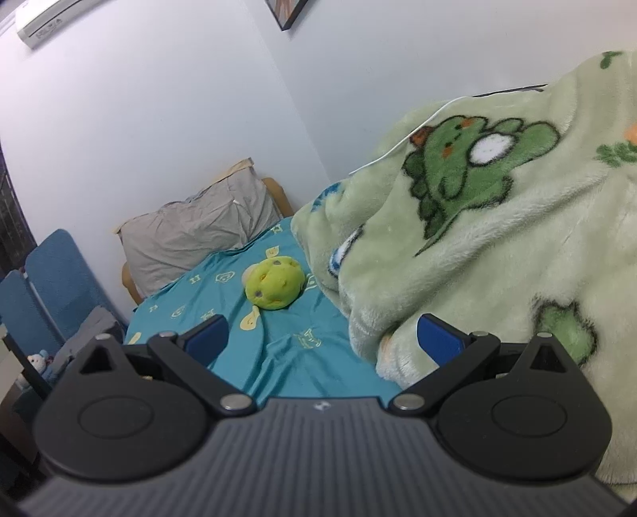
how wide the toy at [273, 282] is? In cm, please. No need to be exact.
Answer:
14
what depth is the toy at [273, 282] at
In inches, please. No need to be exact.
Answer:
24
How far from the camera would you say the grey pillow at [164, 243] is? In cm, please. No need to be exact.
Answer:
102
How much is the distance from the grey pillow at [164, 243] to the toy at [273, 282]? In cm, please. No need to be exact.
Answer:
66
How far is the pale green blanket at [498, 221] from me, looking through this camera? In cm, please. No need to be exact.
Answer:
16
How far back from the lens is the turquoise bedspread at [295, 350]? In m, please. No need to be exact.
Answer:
0.47
